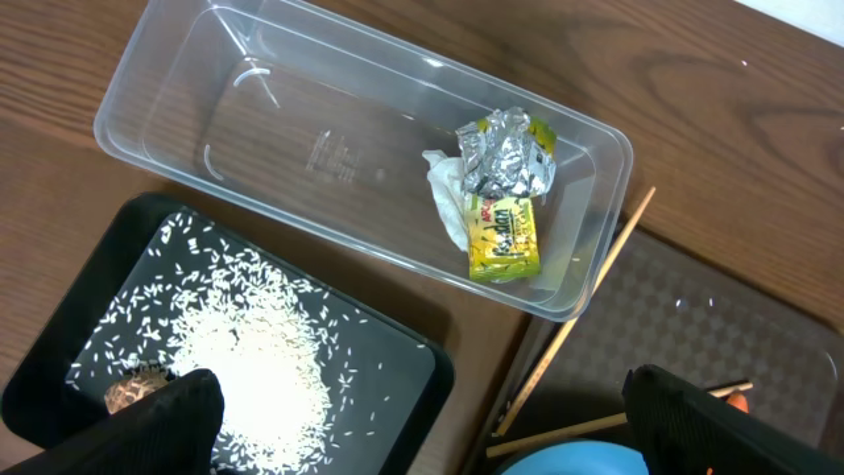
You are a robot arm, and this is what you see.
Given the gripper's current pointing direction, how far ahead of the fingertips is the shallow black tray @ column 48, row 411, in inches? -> ~6.0 inches
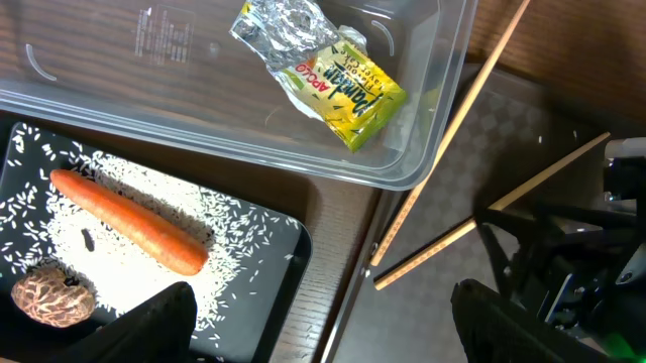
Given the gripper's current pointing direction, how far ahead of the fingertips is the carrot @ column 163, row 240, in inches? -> ~5.5 inches
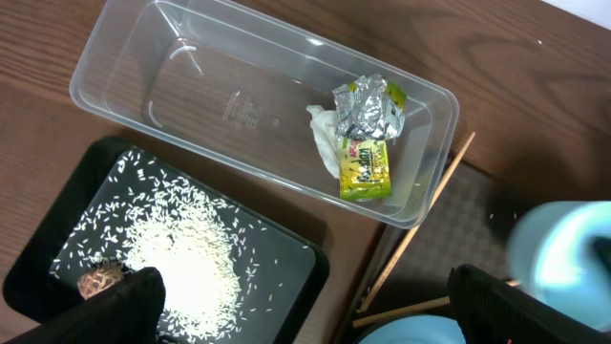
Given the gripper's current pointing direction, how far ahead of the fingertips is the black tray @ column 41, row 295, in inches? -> ~6.1 inches
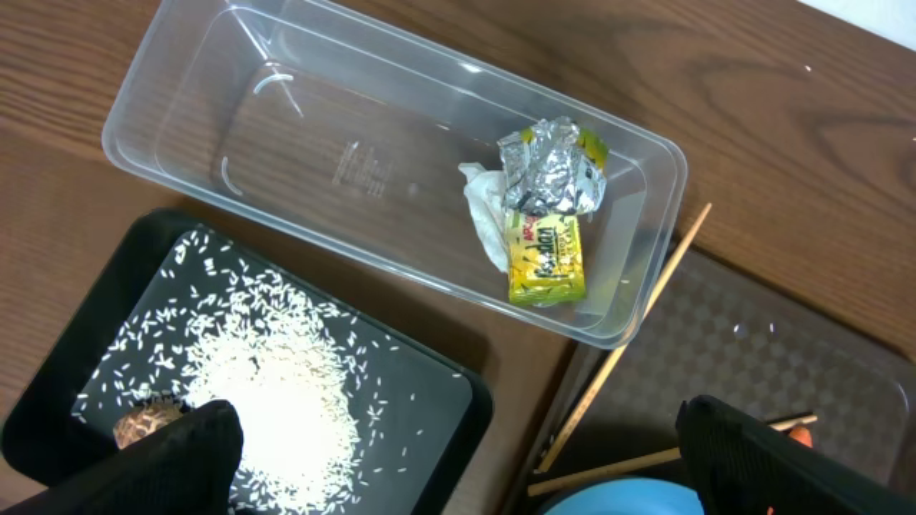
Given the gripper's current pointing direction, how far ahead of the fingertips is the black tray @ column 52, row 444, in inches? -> ~6.1 inches
